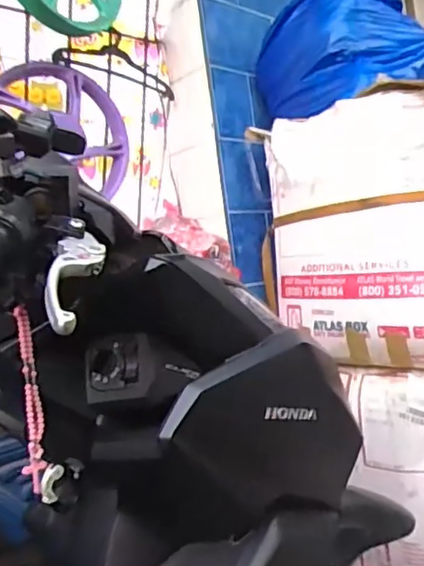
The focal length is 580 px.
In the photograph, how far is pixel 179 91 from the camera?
1.615 m

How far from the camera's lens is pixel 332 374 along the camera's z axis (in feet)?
2.442

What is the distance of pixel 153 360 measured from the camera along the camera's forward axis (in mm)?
662

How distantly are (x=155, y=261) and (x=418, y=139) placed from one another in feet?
2.780

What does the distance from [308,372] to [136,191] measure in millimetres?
1046

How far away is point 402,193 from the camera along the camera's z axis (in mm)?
1219

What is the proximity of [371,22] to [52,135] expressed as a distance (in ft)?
3.723

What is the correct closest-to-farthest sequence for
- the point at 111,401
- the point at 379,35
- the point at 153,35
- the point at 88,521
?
the point at 111,401 → the point at 88,521 → the point at 379,35 → the point at 153,35

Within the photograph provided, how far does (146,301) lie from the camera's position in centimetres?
71.8

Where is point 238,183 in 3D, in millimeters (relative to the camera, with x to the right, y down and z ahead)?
(70, -260, 1516)

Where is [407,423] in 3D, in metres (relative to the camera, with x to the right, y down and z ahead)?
(0.416, 0.298, 1.238)

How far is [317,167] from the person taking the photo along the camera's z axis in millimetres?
1322

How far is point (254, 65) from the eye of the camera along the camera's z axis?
1605 mm

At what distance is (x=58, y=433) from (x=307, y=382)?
1.006ft

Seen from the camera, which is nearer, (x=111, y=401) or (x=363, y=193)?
(x=111, y=401)

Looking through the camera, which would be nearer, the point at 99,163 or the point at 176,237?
the point at 176,237

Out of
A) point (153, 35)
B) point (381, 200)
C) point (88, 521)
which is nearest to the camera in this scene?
point (88, 521)

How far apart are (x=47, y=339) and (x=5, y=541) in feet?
2.715

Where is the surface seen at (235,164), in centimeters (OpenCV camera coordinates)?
(6.3, -31.5, 153.6)

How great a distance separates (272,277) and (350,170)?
382 millimetres

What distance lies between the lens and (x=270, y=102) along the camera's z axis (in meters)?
1.572

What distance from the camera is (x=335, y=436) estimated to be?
74.2cm
